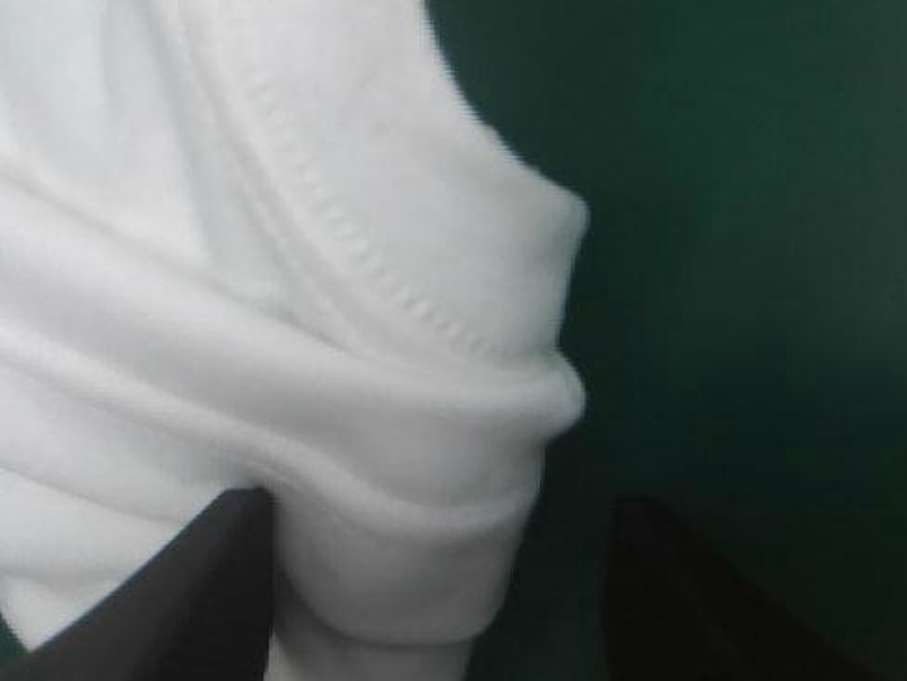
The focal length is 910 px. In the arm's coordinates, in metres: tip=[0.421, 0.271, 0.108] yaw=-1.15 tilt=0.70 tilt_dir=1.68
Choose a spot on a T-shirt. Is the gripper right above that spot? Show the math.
T-shirt: at (394, 379)
Going straight down, the gripper lands at: (438, 558)
Offset right in the picture ≈ 0.001 m
Offset up in the picture ≈ 0.027 m
Picture right, in the arm's axes = (cos(yaw), sin(yaw)) = (cos(-1.15), sin(-1.15)) = (0.408, -0.913)
Picture up, in the arm's axes = (-sin(yaw), cos(yaw)) = (0.913, 0.408)
Move = offset right · picture right + offset up · picture up = 0.001 · (0.408, -0.913) + 0.027 · (0.913, 0.408) = (0.025, 0.010) m
Target = tip + move = (0.421, 0.271) + (0.025, 0.010) = (0.446, 0.281) m
Distance to move = √(0.025² + 0.010²) = 0.027 m
Lined up (within 0.02 m)? 0.027 ≥ 0.02, so no
